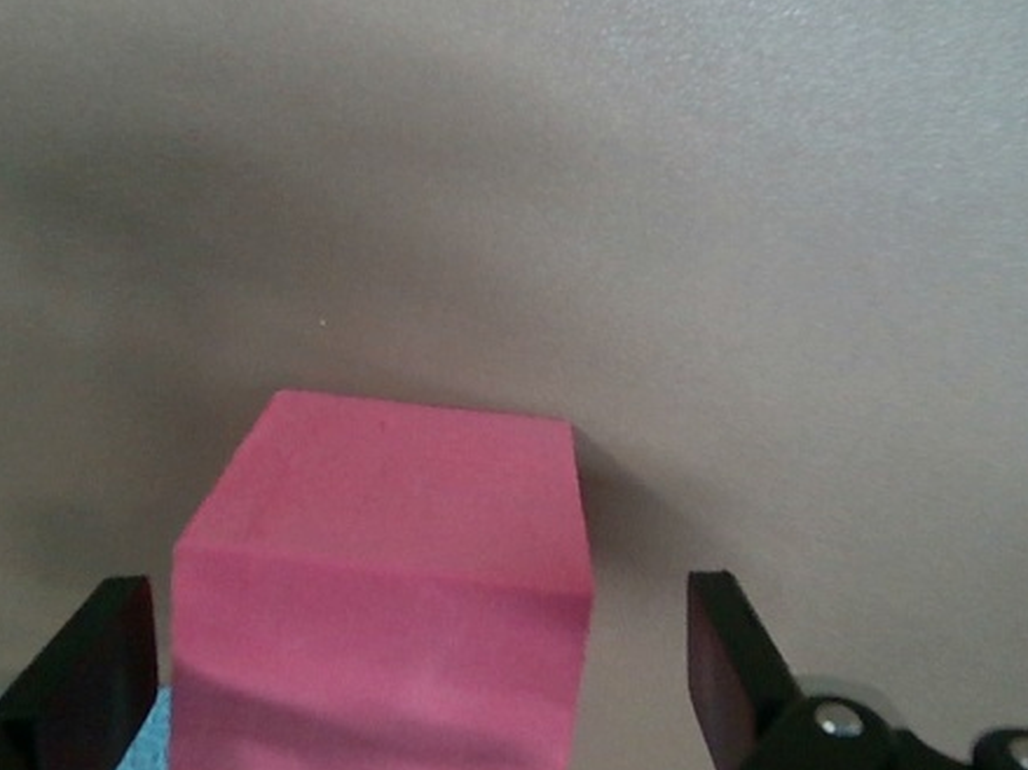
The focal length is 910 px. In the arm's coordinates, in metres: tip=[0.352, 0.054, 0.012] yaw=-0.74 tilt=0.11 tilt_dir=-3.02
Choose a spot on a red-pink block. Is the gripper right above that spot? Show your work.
Red-pink block: at (385, 616)
Where the gripper would land: (423, 586)
Error right in the picture ≈ 0.001 m
Error up in the picture ≈ 0.020 m (measured in the arm's xy plane; from this camera angle, the point appears below the landing spot)
Picture right, in the arm's axes = (cos(yaw), sin(yaw)) = (cos(-0.74), sin(-0.74)) = (0.738, -0.674)
Picture up, in the arm's axes = (-sin(yaw), cos(yaw)) = (0.674, 0.738)
Move = error right × picture right + error up × picture up = 0.001 × (0.738, -0.674) + 0.020 × (0.674, 0.738) = (0.014, 0.014) m
Target = tip + move = (0.352, 0.054) + (0.014, 0.014) = (0.366, 0.068) m
Length of the move = √(0.014² + 0.014²) = 0.01980 m
Lined up (within 0.02 m)? 0.01980 < 0.02, so yes
